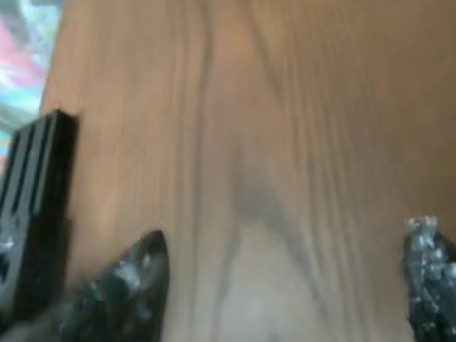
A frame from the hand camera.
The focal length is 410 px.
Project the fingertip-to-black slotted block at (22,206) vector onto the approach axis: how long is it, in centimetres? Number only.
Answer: 19
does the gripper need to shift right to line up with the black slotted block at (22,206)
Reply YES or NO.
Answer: NO
